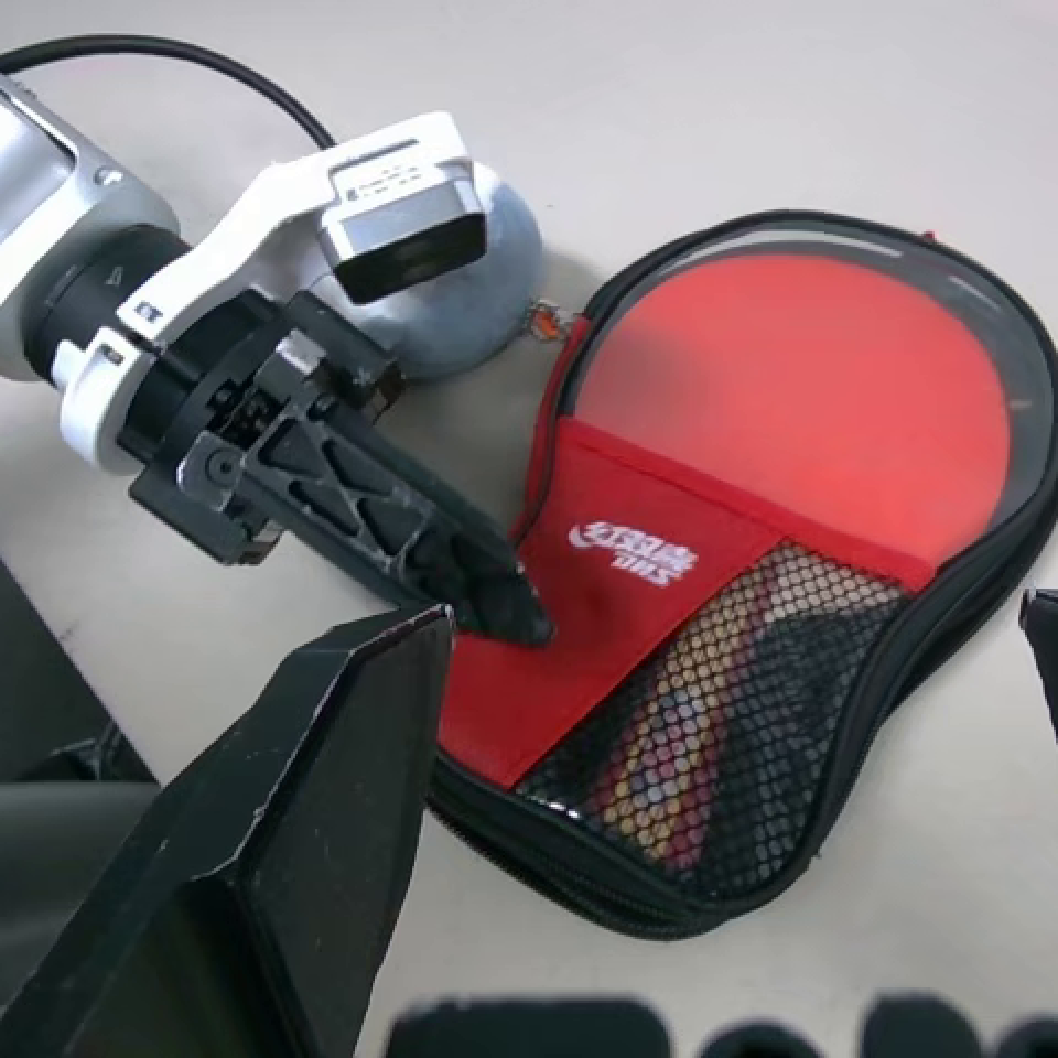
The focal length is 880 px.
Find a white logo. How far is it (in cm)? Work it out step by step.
Location: (655, 560)
Edges: (572, 531), (686, 572)
Size in pixels = sqrt((686 - 572)^2 + (572 - 531)^2) = 121 px
True size: about 3.7 cm
Distance = focal length * true size / size in pixels = 880 * 3.7 / 121 = 26.9 cm
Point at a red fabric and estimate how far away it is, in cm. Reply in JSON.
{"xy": [616, 600], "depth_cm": 25.0}
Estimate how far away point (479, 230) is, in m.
0.22
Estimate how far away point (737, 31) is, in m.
0.44
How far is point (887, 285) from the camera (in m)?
0.34
